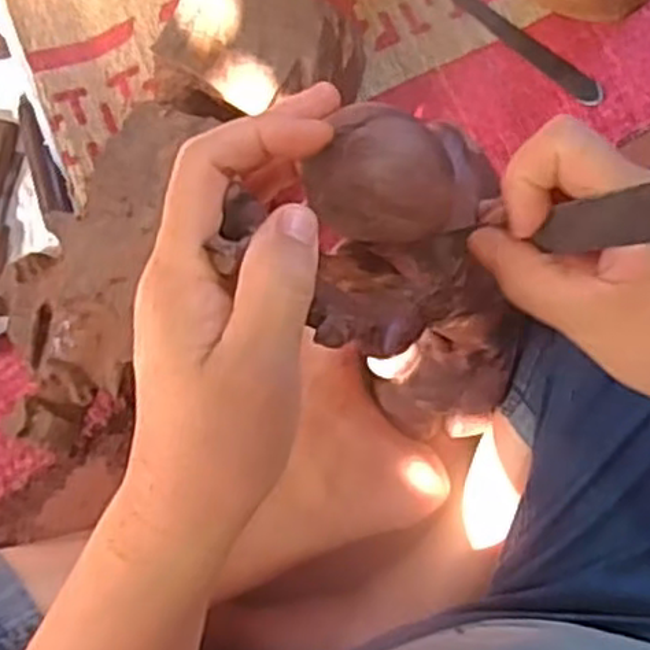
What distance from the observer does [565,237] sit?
0.950 feet

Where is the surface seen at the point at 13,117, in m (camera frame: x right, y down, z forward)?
(-0.259, -0.178, 0.763)

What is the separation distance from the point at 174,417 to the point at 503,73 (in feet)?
1.712

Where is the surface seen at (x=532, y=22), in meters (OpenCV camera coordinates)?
(0.175, -0.257, 0.692)

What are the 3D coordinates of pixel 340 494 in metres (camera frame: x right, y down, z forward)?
(0.013, 0.110, 0.593)

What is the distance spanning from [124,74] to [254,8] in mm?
167

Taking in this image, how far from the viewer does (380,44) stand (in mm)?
714

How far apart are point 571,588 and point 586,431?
90 mm

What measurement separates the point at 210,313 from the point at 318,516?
34.7cm

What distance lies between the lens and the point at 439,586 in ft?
2.026

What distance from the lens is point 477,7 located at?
70.2 cm

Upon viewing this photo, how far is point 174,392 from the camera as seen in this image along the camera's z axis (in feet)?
0.871

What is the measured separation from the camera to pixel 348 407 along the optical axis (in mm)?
612

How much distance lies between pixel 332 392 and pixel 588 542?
0.201 m

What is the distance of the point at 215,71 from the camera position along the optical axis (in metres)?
0.647

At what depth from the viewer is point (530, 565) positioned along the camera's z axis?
1.725ft

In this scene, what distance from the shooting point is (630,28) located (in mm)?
681
